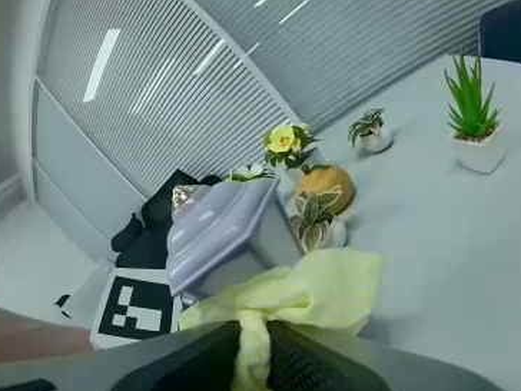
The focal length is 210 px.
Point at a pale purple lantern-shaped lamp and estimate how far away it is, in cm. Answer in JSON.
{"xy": [225, 238], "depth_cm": 8.1}
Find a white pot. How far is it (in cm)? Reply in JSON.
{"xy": [372, 143], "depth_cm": 35.9}
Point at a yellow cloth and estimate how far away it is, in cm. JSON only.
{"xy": [308, 297], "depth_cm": 9.0}
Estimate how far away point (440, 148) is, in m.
0.257
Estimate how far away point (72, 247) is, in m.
2.545
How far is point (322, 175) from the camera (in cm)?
32.6
